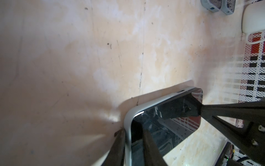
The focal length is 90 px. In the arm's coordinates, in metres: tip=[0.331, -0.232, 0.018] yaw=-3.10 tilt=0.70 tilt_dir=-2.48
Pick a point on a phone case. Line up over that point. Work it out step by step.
Phone case: pixel (128, 121)
Going straight down, the gripper lands at: (133, 136)
Gap right in the image ≈ -0.006 m
Gap up in the image ≈ 0.015 m
Image right, in the arm's axes = (cos(yaw), sin(yaw)) = (cos(-3.10), sin(-3.10)) = (-0.999, -0.042)
Image up, in the arm's axes = (-sin(yaw), cos(yaw)) = (0.042, -0.999)
Move = gap right * image right + gap up * image up = -0.006 * (-0.999, -0.042) + 0.015 * (0.042, -0.999) = (0.007, -0.015) m
Target = tip + move = (0.331, -0.232) + (0.007, -0.015) = (0.338, -0.247) m
Length of the move = sqrt(0.007^2 + (-0.015)^2) = 0.017 m
Lined up before the move (within 0.02 m)? 0.017 < 0.02, so yes
